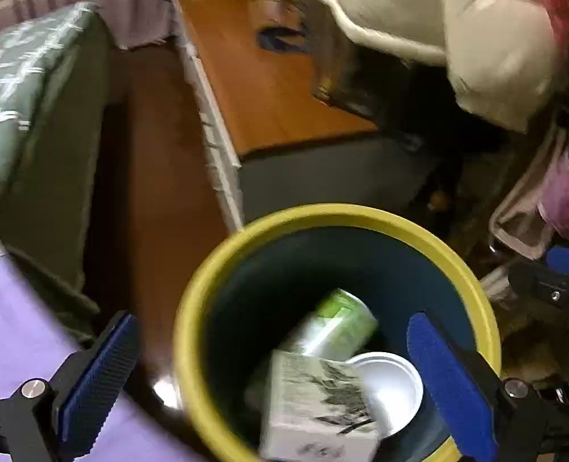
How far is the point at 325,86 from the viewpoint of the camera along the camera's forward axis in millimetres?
616

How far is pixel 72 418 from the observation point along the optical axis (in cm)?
6.1

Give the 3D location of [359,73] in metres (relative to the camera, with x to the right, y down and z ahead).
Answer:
(0.135, -0.278, 0.564)

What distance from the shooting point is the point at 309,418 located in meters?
0.23

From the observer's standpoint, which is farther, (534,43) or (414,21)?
(414,21)

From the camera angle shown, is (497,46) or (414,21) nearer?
(497,46)

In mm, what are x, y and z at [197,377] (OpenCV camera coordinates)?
(-53, 92, 200)

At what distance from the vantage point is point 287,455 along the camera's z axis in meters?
0.21

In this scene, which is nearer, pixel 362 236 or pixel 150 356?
pixel 362 236

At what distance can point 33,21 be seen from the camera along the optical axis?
1283 millimetres

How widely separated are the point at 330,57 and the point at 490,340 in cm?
54.2

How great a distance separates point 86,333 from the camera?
61.8 centimetres

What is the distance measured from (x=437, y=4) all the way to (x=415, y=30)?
4.1cm

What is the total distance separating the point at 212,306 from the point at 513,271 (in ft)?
0.67

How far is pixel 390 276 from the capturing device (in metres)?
0.32

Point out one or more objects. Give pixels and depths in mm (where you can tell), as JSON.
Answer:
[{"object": "white plastic lid", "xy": [392, 388]}, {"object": "white printed box", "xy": [318, 413], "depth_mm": 232}, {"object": "wooden desk", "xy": [266, 76], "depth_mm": 713}]

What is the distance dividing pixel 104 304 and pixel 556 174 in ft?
3.66

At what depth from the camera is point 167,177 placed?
1.35 meters
